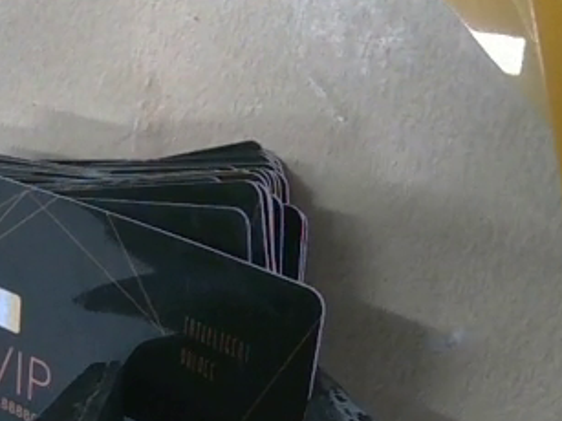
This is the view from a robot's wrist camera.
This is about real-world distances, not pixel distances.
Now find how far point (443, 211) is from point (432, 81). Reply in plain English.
Estimated: 2.2 centimetres.

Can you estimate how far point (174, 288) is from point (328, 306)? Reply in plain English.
3.3 centimetres or so.

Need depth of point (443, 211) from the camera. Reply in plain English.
It's 14.1 centimetres away.

